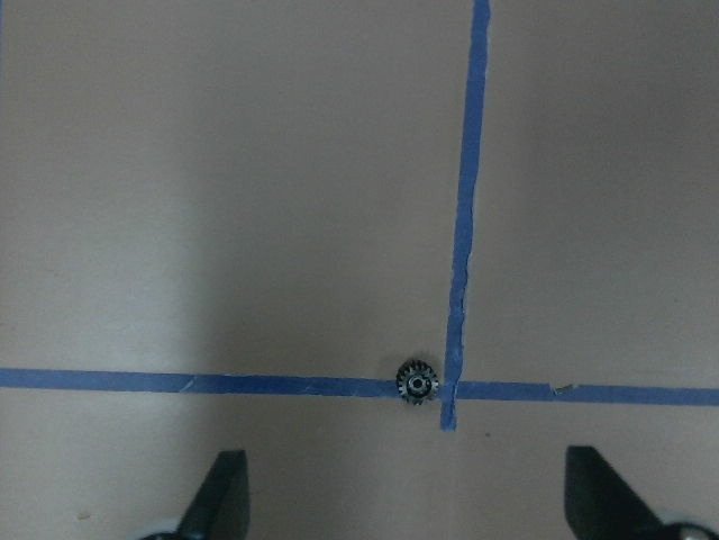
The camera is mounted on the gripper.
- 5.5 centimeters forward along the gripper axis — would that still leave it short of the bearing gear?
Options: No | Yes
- Yes
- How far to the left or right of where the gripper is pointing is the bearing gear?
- Right 1.6 centimeters
